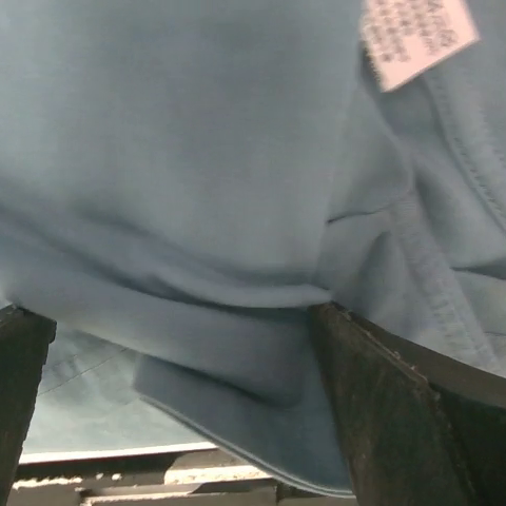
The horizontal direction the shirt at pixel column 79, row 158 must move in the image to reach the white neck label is right.
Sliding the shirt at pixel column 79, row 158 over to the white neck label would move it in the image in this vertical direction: up.
